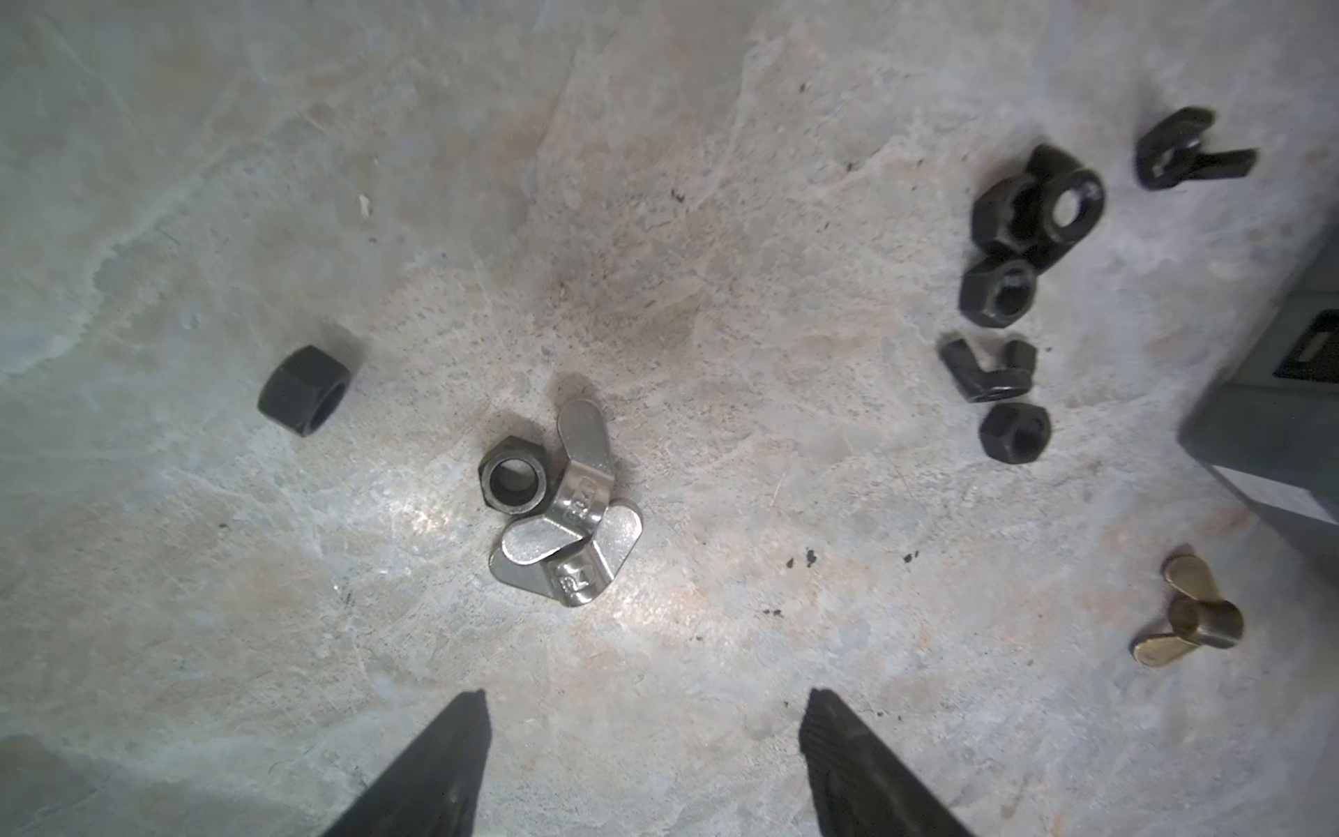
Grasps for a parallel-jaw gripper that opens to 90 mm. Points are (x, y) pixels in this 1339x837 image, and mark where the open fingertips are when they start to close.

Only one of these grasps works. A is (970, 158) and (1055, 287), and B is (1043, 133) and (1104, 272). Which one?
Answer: A

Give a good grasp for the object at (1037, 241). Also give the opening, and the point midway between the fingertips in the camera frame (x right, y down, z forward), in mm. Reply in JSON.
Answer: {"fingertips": [[964, 172], [1051, 287]], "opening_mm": 58, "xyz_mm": [130, -70, 167]}

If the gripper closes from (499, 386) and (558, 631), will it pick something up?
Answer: Yes

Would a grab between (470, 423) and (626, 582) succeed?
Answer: Yes

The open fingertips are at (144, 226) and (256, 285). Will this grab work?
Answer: No

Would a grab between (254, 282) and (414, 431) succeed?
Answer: Yes

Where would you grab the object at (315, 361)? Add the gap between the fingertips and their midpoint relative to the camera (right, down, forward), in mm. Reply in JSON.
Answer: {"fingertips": [[252, 347], [378, 421]], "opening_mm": 35, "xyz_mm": [-94, -15, 133]}

